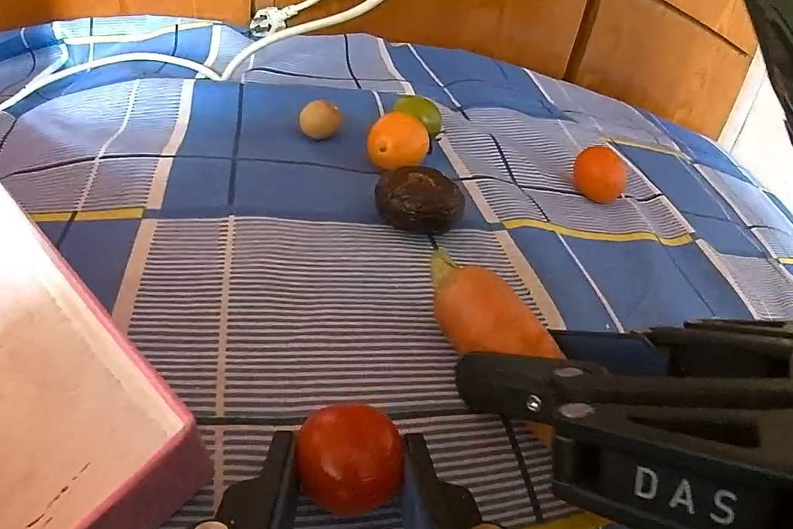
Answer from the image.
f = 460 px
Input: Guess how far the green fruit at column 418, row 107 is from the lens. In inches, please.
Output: Looks like 10.4 in.
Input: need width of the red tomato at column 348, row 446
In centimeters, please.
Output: roughly 2.6 cm
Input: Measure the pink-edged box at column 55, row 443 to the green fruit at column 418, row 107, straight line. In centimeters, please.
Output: roughly 26.2 cm
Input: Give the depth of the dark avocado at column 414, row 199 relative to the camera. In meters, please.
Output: I'd say 0.202 m.
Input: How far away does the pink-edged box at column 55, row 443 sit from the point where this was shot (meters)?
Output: I'd estimate 0.115 m.
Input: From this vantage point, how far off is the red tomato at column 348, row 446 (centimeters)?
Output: Maybe 10.8 cm.
